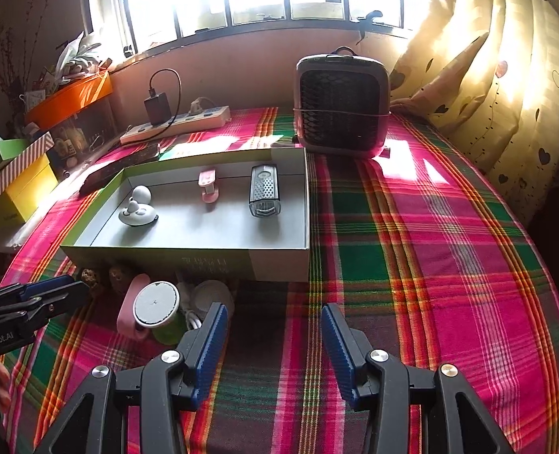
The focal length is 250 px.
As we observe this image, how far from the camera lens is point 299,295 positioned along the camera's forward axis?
6.55 inches

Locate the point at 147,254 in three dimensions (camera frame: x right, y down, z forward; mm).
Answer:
(-99, 19, 164)

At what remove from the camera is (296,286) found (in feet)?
0.566

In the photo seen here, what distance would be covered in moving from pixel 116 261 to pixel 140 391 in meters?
0.158

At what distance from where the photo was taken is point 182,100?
1.855 ft

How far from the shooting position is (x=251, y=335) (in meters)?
0.147

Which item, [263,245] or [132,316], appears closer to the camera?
[132,316]

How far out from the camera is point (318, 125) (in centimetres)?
28.3

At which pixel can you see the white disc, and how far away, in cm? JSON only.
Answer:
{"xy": [156, 304], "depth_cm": 13.2}

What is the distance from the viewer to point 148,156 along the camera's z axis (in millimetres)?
359

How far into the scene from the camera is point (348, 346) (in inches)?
3.15

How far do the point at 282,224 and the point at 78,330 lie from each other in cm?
21.2

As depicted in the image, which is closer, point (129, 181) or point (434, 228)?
point (434, 228)

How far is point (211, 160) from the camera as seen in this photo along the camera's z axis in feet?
0.887

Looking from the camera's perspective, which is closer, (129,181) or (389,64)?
(129,181)

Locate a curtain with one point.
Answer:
[493, 78]

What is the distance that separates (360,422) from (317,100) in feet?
1.006

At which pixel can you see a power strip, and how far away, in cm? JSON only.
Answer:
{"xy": [178, 125], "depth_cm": 44.2}

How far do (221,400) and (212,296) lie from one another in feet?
0.220

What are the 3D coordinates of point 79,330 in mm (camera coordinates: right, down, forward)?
(-175, 86, 147)

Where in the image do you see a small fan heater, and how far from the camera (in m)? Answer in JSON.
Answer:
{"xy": [340, 107], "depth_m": 0.259}
